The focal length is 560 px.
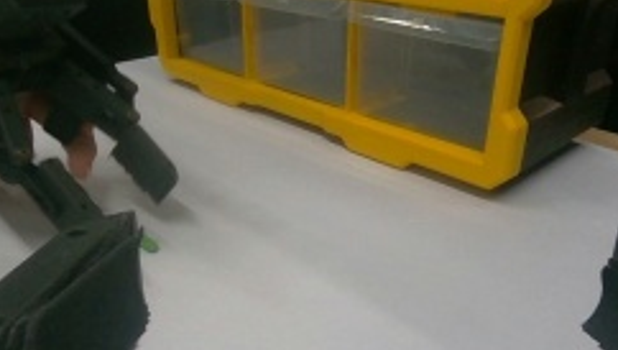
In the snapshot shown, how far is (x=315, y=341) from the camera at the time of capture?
230 millimetres

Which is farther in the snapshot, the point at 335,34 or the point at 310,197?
the point at 335,34

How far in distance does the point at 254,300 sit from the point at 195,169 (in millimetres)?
155

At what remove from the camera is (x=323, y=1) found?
399 millimetres

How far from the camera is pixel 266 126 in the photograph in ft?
1.521

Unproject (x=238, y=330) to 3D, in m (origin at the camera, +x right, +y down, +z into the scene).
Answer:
(-0.030, 0.067, 0.236)

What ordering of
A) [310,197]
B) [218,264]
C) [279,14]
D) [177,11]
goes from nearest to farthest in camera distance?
[218,264]
[310,197]
[279,14]
[177,11]

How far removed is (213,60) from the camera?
0.528 meters

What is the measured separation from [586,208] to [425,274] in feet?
0.430

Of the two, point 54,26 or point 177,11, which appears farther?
point 177,11

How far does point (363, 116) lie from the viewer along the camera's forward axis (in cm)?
40.8

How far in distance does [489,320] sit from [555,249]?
79 mm

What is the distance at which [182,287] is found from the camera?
264mm

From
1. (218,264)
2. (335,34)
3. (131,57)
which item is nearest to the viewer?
(218,264)

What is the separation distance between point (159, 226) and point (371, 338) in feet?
0.482

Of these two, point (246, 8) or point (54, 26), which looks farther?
point (246, 8)

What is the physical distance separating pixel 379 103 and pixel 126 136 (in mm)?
179

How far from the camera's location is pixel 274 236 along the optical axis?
0.308 m

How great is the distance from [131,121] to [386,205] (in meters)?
0.155

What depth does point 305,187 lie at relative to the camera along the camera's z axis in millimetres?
363

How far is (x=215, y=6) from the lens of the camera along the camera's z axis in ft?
1.640

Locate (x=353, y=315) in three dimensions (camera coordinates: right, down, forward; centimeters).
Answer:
(2.0, 6.3, 24.5)

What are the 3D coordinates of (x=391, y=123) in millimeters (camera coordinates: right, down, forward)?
(59, -35, 394)
